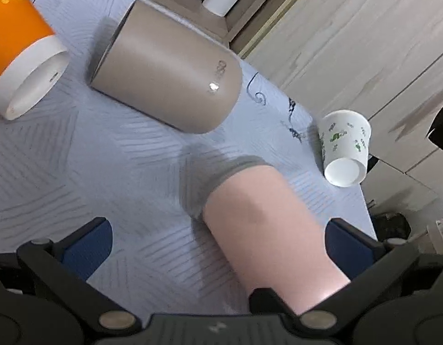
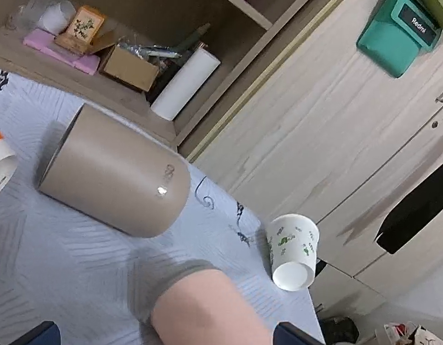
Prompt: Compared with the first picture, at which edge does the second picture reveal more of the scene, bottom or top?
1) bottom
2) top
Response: 2

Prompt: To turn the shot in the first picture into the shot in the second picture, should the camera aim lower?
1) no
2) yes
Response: 1

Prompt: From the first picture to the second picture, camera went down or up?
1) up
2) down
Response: 1

